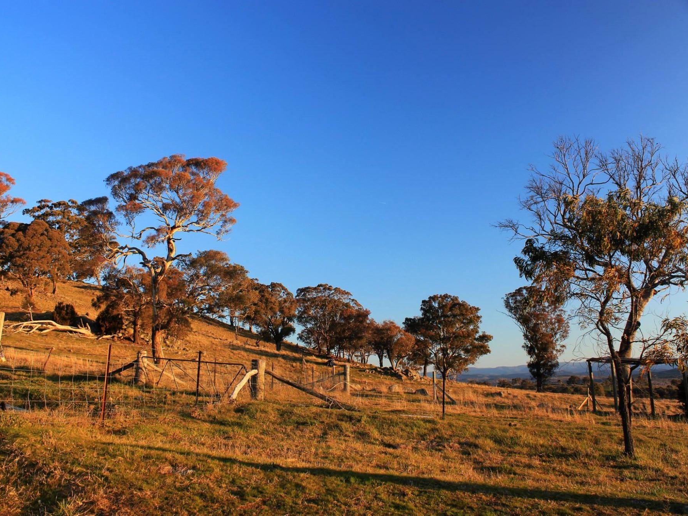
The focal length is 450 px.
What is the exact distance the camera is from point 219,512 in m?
5.59

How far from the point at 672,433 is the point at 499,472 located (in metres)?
7.64

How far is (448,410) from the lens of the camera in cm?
1756

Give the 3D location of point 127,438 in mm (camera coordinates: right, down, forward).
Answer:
(-4178, 3473, 8576)

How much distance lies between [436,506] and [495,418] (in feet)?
34.4

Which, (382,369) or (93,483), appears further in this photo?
(382,369)

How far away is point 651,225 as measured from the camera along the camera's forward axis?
36.0 ft

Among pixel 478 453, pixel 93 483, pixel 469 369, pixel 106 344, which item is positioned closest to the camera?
pixel 93 483

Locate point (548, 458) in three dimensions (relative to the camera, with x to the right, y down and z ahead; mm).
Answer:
(4862, 4770, 10851)

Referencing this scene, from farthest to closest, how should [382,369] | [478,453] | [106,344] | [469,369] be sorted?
1. [382,369]
2. [469,369]
3. [106,344]
4. [478,453]

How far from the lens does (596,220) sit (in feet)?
37.4

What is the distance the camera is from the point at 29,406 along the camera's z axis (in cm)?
1042

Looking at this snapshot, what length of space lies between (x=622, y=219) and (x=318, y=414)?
9.76m

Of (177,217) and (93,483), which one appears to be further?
(177,217)

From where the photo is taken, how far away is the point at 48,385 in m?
13.7

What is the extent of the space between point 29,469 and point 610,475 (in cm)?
1043

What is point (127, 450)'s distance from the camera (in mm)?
7368

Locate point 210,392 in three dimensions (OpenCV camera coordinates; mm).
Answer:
(-4621, 4663, 15528)

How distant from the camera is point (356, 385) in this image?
92.0 feet

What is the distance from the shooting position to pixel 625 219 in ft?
37.0

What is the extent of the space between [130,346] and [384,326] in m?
31.5

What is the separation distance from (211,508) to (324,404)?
34.2ft

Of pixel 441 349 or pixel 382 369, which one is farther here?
pixel 382 369
